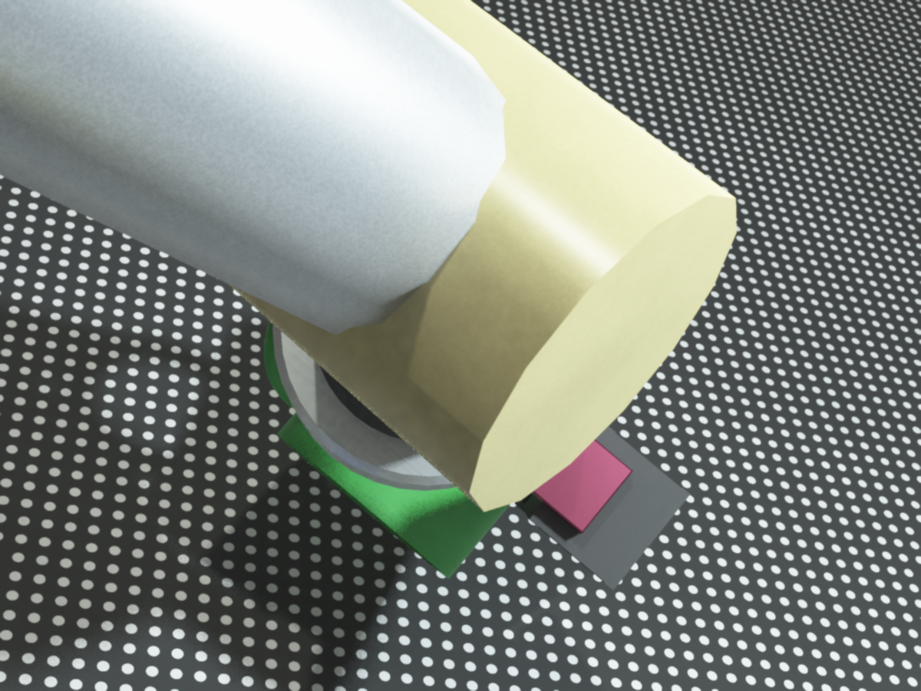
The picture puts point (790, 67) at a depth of 99 cm.
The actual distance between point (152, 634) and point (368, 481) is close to 10 cm.
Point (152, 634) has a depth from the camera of 55 cm.
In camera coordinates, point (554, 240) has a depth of 24 cm.
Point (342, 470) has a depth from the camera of 52 cm.
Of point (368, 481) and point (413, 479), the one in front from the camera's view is point (413, 479).
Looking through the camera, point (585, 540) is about 44 cm away.
